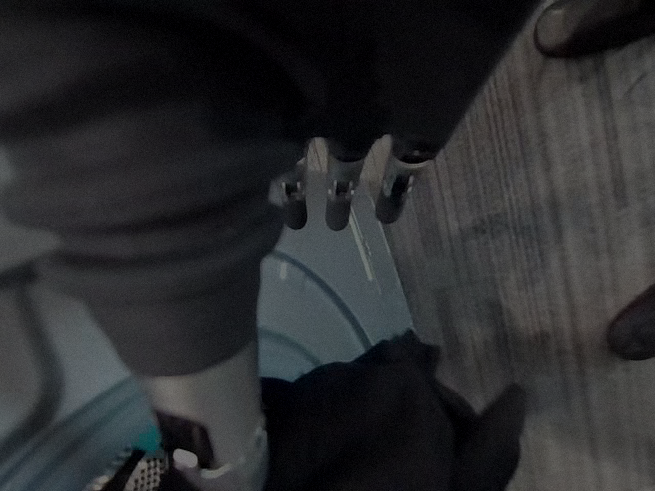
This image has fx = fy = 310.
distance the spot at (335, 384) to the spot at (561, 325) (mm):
411
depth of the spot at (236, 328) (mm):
65
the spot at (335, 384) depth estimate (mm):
168
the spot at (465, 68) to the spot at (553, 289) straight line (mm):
457
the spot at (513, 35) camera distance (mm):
64
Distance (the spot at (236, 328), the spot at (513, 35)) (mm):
85
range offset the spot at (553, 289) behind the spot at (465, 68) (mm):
348
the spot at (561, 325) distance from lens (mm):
421
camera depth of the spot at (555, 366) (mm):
436
